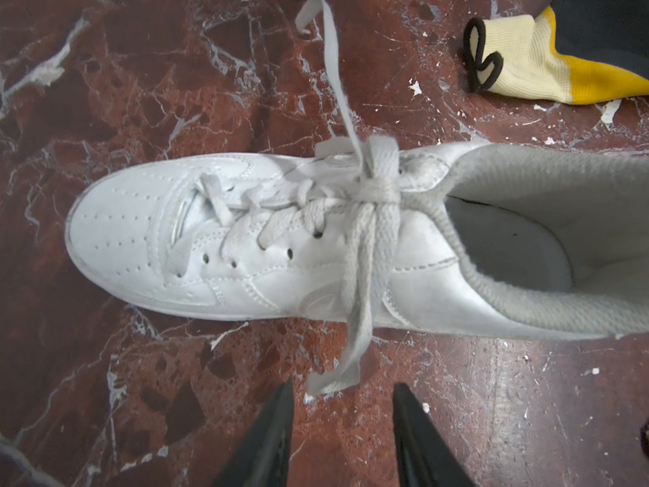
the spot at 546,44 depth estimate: 20.7 centimeters
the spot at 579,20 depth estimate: 20.5 centimeters
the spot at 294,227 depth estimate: 10.2 centimeters
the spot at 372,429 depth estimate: 16.6 centimeters
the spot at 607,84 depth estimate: 19.1 centimeters
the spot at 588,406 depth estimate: 16.2 centimeters
